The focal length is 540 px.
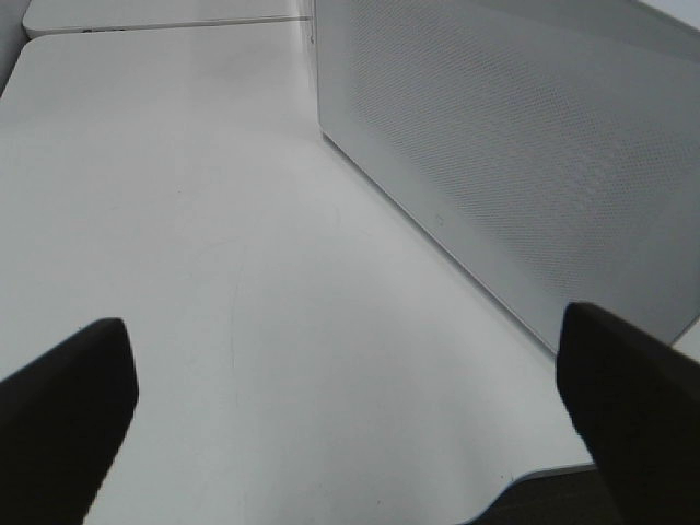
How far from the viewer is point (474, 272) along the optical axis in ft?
1.408

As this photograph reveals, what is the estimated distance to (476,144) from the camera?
1.170 feet

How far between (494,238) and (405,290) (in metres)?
0.083

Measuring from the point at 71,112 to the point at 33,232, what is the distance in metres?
0.169

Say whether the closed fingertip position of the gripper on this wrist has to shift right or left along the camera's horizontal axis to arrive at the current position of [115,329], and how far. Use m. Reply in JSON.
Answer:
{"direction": "left", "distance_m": 0.048}

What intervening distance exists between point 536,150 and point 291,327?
21.3 cm

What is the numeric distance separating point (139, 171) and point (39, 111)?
15.8 cm

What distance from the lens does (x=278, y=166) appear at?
0.519 m

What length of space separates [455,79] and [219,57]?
0.384 metres

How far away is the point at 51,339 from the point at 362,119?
298 mm

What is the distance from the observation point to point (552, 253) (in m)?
0.340

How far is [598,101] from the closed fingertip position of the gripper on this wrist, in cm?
21.5

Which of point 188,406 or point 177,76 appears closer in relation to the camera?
point 188,406

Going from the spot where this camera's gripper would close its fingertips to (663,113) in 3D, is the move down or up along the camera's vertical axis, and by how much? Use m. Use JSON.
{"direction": "up", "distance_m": 0.087}

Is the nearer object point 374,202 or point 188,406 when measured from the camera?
point 188,406

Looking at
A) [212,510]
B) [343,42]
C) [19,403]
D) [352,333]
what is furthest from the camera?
[343,42]

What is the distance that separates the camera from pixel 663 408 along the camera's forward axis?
89 mm

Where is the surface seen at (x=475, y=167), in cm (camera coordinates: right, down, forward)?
(8.6, -4.8, 36.7)

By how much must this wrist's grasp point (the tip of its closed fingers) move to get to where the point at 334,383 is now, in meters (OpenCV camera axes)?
(-0.010, 0.069, 0.256)

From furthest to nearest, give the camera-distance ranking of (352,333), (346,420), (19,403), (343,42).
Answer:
(343,42) → (352,333) → (346,420) → (19,403)

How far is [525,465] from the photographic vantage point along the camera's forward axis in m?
0.342

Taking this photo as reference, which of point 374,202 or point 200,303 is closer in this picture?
point 200,303

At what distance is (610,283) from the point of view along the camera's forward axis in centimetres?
31.1

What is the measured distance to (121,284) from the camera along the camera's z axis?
0.431 meters

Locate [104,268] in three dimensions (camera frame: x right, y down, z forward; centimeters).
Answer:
(-19.8, 2.4, 44.3)

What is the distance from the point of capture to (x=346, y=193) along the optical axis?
495 millimetres

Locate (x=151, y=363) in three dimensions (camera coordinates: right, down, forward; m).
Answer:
(-0.140, 0.089, 0.387)
